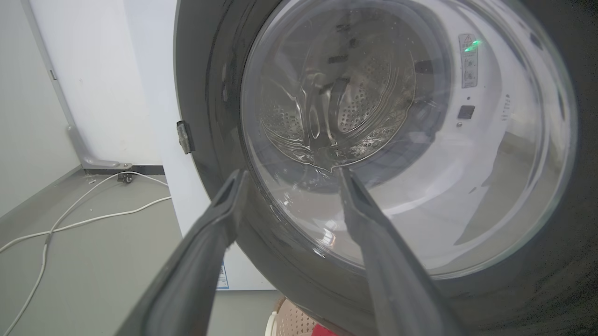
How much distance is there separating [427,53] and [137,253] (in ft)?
2.926

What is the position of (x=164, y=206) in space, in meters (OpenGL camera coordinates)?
(-0.518, -0.176, -0.887)

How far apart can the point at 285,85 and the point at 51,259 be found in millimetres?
888

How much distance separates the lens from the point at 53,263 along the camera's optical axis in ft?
2.107

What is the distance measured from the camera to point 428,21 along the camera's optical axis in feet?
1.038

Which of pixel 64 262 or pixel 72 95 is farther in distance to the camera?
pixel 72 95

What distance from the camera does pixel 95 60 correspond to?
32.47 inches

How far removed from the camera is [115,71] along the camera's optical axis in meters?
0.847

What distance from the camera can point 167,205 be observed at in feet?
2.917

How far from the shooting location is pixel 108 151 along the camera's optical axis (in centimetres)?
100.5

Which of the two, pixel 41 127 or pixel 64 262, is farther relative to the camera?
pixel 41 127

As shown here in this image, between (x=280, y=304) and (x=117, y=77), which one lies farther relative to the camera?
(x=117, y=77)

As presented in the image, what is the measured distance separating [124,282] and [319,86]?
719 mm

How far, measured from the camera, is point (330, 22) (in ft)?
1.050

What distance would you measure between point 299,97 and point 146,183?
0.951 m

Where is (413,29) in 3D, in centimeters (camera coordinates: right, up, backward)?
(16.8, 19.2, -32.7)

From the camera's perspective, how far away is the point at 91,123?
94.0 centimetres
